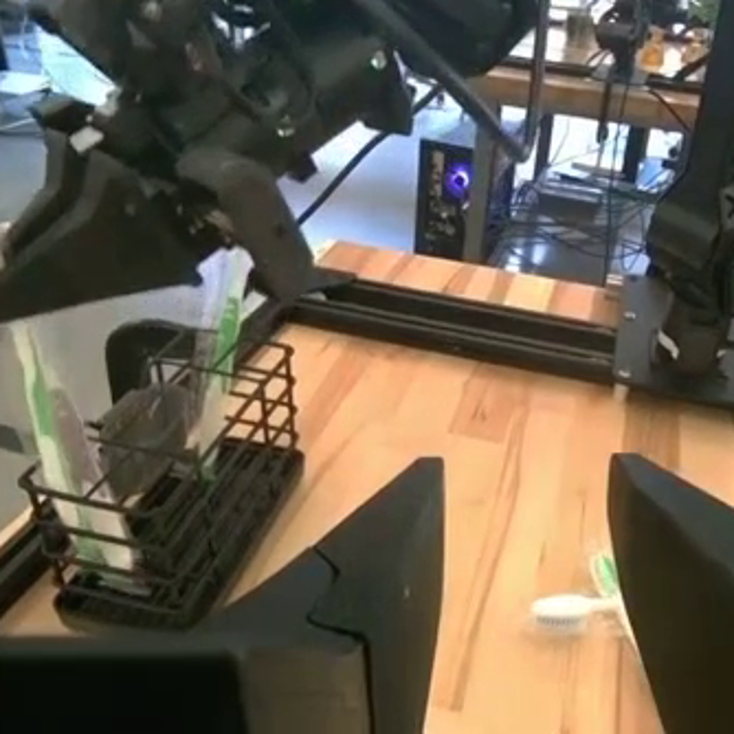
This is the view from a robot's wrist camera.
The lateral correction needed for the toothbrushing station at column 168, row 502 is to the left.
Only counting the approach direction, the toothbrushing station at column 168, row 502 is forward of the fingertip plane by 10.3 in.
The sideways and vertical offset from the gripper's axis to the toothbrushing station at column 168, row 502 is 7.4 in left and 6.8 in down.
